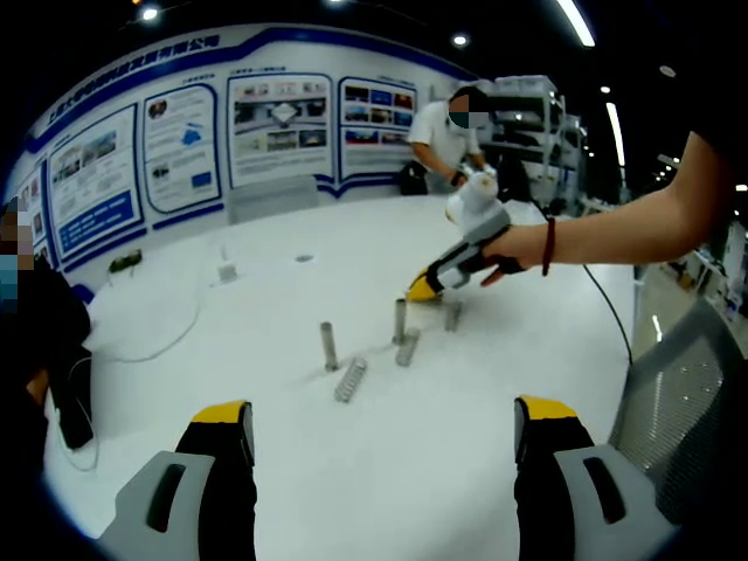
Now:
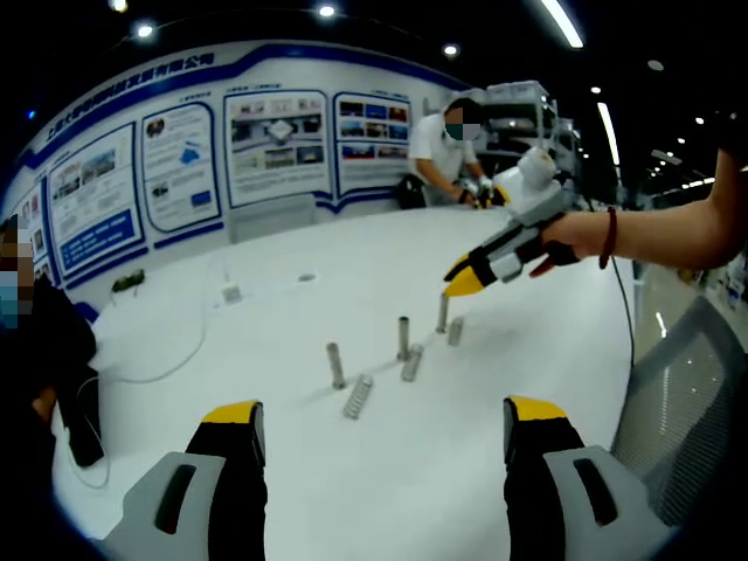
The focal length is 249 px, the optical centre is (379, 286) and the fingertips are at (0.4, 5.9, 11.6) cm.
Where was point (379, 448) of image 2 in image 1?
[371, 434]
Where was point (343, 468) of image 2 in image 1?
[333, 453]
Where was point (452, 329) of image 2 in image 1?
[450, 314]
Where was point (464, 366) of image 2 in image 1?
[461, 353]
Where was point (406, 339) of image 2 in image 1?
[402, 322]
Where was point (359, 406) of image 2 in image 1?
[351, 389]
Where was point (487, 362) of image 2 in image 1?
[485, 351]
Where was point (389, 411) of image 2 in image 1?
[383, 396]
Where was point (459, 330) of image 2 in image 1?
[457, 315]
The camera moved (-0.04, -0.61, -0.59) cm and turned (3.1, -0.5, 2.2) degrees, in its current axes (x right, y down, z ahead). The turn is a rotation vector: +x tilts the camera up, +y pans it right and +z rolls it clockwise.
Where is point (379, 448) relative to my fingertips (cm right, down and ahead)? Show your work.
Match in image 1: (371, 434)
Lens distortion: too large to triangulate
Depth by eye ≈ 18.8 cm
Right of the camera ≈ 0.0 cm
Down from the camera ≈ 14.4 cm
From the fingertips = (right, down, depth) - fingertips = (0.0, 14.4, 18.8) - (0.4, 5.9, 11.6) = (-0.4, 8.5, 7.2) cm
Would the fingertips close on that exact spot? no
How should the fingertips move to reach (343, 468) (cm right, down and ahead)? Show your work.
Match in image 1: (333, 453)
Lens distortion: too large to triangulate
Depth by eye ≈ 17.0 cm
Right of the camera ≈ -3.1 cm
Down from the camera ≈ 15.6 cm
From the fingertips = (right, down, depth) - fingertips = (-3.1, 15.6, 17.0) - (0.4, 5.9, 11.6) = (-3.5, 9.7, 5.4) cm
Would the fingertips close on that exact spot? no
